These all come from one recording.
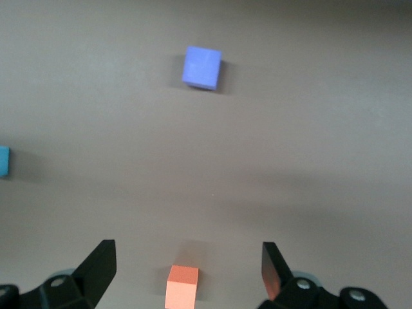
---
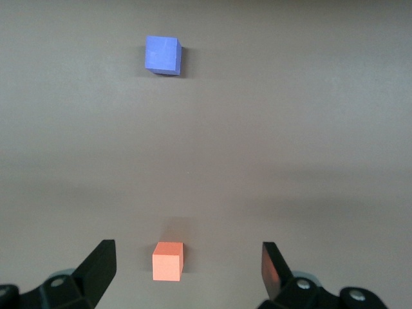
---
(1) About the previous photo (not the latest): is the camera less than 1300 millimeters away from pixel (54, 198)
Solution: Yes.
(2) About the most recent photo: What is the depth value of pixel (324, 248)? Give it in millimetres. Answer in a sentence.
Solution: It's about 588 millimeters away.
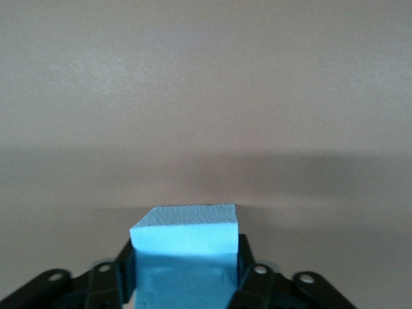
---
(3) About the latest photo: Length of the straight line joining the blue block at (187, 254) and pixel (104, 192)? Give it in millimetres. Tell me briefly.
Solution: Estimated: 89 millimeters.
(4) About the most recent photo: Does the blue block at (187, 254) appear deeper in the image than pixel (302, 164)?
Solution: No.
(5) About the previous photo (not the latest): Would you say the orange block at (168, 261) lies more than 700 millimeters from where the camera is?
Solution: No.
